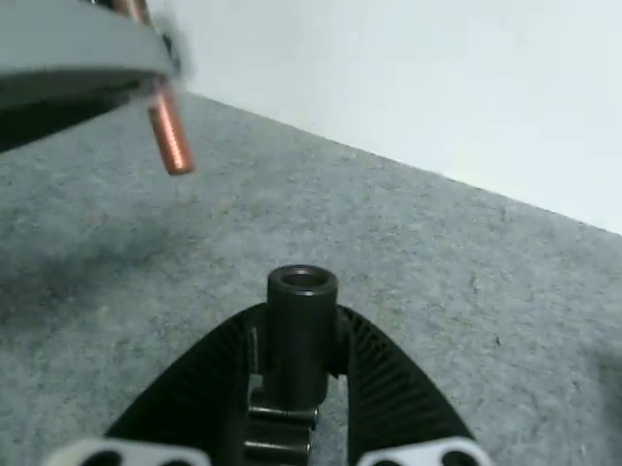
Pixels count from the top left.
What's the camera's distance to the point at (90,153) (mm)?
446 mm
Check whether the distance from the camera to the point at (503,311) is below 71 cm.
yes
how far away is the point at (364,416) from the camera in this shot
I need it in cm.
8.7 cm
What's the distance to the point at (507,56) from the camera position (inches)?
15.4 in
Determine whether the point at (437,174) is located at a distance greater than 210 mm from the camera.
yes
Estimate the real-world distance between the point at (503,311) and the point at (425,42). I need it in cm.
27.0 cm
